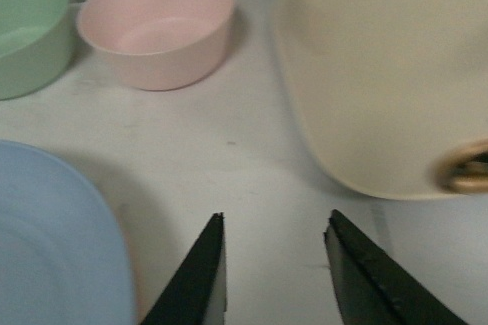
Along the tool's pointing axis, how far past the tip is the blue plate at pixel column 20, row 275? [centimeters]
Something like 7.0 cm.

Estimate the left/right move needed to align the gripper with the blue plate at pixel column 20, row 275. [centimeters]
12.0 cm to the left, approximately.

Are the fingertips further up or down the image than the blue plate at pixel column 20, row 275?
The fingertips are further up in the image.

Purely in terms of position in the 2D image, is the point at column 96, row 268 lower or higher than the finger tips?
In the 2D image, the point at column 96, row 268 appears lower than the finger tips.

